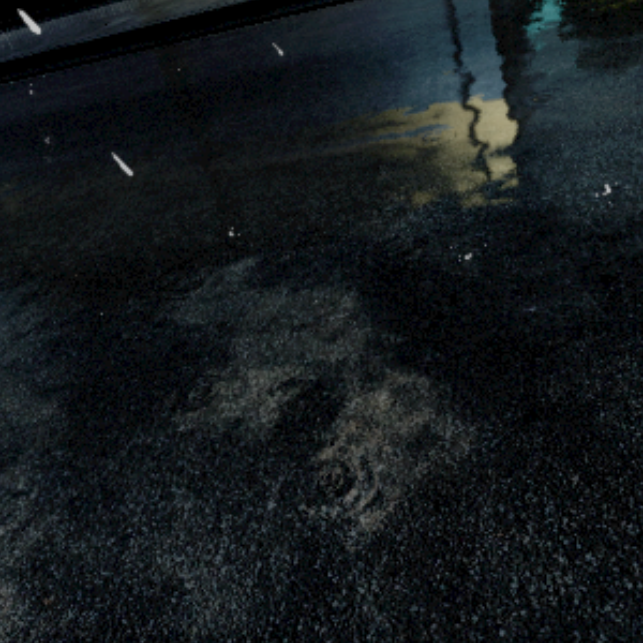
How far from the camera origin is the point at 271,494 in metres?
2.14

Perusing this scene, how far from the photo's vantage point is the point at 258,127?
16.9 ft

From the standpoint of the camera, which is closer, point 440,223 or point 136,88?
point 440,223

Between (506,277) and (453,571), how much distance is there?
124 cm

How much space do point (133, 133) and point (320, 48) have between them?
221 cm

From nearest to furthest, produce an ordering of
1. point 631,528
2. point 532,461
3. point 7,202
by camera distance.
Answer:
point 631,528, point 532,461, point 7,202

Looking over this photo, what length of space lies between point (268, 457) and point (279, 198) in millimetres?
2008

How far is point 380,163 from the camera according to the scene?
3.91 metres

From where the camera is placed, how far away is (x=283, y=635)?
1775 millimetres

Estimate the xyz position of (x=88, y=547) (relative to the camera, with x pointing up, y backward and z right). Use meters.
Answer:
(-0.65, -2.19, -0.69)

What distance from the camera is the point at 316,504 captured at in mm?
2057

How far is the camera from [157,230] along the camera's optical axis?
4031 millimetres

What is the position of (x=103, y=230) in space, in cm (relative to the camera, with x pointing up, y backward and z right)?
(59, -427, -135)

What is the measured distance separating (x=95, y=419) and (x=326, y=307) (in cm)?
98

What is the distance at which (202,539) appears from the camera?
2083 millimetres

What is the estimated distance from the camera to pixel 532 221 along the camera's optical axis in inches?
115

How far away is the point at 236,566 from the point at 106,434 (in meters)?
0.88

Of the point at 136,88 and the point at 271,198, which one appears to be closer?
the point at 271,198

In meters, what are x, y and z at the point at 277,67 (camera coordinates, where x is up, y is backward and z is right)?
(2.59, -6.65, -0.45)

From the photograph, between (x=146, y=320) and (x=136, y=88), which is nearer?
(x=146, y=320)

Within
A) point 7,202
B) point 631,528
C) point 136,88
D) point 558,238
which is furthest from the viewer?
point 136,88

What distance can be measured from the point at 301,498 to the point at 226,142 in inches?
141

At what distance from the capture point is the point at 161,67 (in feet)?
27.5
